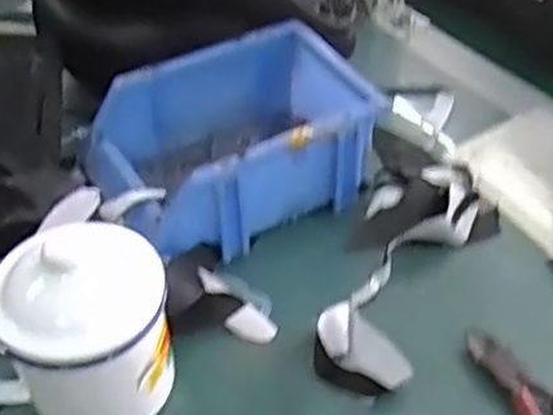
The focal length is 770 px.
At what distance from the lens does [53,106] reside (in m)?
0.53

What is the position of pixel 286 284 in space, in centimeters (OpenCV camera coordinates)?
(0.7, 5.0, 49.1)

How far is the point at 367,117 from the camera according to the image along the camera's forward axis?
49.8 cm

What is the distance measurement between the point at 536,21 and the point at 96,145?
1.167 feet

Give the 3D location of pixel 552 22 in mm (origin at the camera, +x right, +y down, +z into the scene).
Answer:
(214, -141, 608)

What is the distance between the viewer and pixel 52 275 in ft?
1.17

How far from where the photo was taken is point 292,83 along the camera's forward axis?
593 millimetres

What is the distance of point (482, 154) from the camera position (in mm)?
578

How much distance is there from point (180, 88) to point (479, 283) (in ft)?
0.80

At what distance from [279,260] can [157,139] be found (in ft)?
0.43

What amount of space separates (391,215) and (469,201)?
0.05 meters

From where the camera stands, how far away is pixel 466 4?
0.68m

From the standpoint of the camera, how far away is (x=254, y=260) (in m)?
0.51

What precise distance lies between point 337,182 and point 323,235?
3.8 cm

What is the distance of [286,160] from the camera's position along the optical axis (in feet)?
1.59

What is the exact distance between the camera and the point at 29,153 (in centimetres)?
49.9

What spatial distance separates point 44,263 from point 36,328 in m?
0.04

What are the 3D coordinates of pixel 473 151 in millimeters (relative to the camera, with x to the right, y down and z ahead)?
(148, -41, 579)
